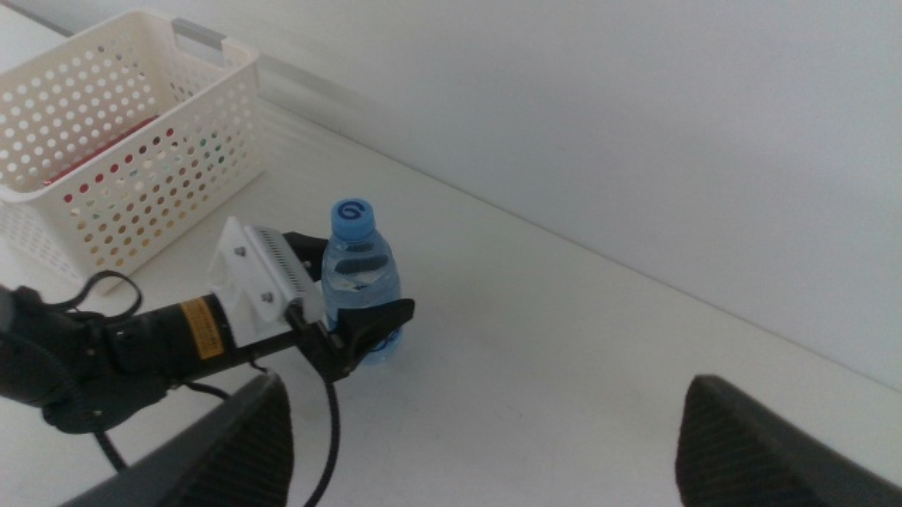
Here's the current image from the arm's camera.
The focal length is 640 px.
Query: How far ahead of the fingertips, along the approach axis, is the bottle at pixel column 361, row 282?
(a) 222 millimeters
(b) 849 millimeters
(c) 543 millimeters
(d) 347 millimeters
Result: (d) 347 millimeters
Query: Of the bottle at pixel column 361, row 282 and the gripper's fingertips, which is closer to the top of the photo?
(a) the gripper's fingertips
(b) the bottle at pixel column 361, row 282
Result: (b) the bottle at pixel column 361, row 282
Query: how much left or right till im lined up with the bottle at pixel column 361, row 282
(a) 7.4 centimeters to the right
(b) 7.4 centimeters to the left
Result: (b) 7.4 centimeters to the left
